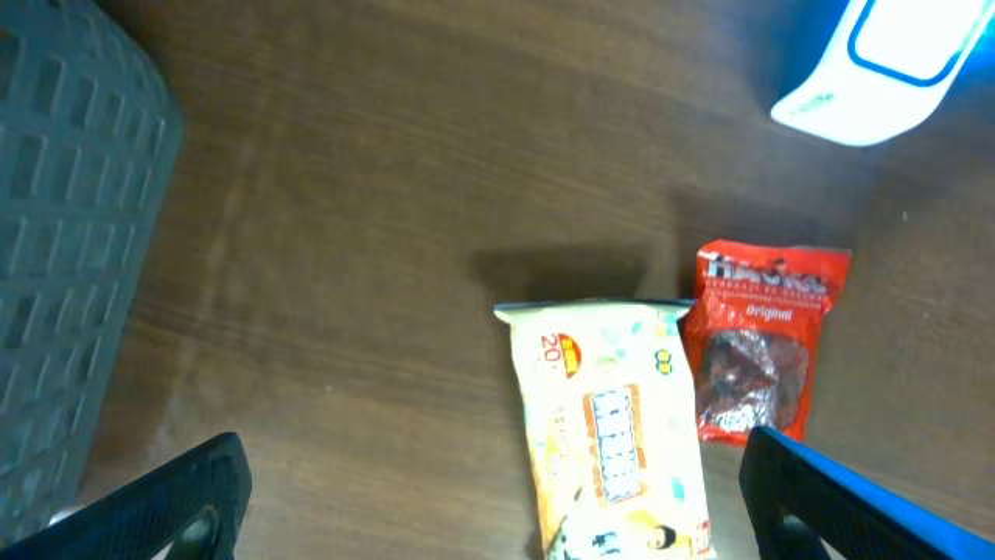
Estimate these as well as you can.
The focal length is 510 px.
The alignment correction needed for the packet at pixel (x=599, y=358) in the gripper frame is 68 millimetres to the right and 125 millimetres down.
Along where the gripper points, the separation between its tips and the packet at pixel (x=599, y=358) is 213 millimetres.
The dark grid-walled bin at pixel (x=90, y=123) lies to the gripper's left.
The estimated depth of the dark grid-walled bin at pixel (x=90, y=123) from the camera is 239 millimetres.
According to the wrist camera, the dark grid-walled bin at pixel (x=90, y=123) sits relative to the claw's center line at 35 millimetres up.
